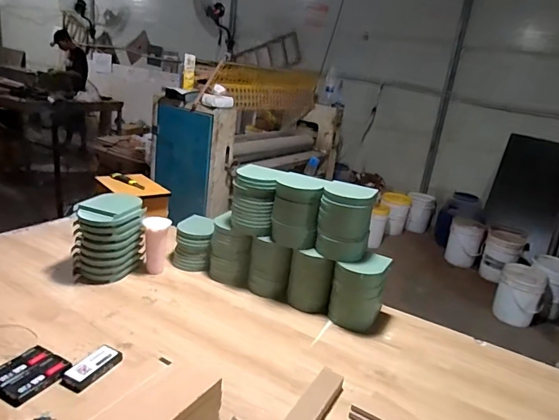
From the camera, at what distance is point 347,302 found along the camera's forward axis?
1.230 m

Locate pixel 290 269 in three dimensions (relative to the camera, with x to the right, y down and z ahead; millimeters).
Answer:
(33, 188, 1341)

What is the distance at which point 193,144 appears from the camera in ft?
8.741

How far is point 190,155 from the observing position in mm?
2689

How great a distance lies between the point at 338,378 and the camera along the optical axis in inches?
39.90

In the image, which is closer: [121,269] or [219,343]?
[219,343]

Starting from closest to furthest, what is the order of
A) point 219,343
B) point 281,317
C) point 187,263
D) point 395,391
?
point 395,391, point 219,343, point 281,317, point 187,263

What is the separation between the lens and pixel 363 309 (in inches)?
48.74

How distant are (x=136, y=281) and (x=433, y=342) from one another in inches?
35.96

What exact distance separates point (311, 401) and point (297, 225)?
1.701ft

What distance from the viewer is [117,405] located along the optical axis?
74.0 cm

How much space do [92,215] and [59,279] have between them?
22.0 centimetres

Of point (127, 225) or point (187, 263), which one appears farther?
point (187, 263)

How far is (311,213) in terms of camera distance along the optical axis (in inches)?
50.10

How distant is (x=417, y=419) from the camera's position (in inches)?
36.44

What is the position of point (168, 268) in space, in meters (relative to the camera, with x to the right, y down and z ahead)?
(-0.380, 0.199, 1.460)

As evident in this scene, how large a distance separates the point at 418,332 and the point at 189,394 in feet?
2.439

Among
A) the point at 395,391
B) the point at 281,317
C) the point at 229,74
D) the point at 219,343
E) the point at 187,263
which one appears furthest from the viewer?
the point at 229,74

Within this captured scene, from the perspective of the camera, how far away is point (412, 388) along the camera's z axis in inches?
40.58

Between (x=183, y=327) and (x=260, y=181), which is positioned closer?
(x=183, y=327)

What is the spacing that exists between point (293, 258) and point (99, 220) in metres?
0.599

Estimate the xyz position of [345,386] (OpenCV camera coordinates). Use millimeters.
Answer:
(159, 424, 1028)

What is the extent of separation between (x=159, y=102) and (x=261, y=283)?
1.751 meters
